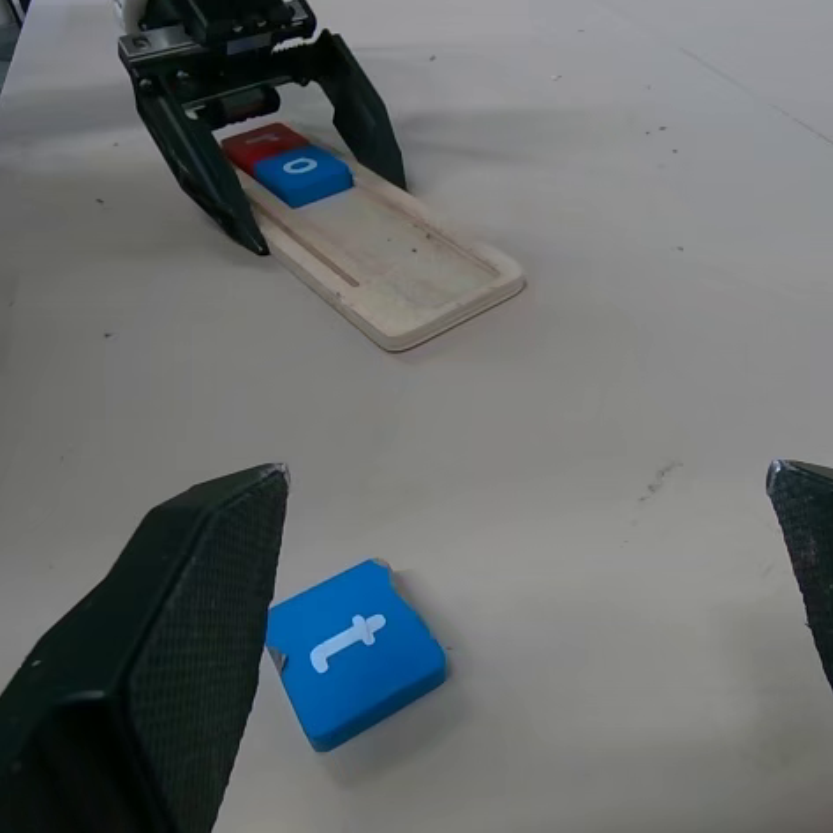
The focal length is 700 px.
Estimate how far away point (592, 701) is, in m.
0.14
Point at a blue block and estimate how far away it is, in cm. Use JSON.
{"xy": [360, 652], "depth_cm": 13.6}
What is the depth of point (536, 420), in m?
0.20
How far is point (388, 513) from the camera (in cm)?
17.2
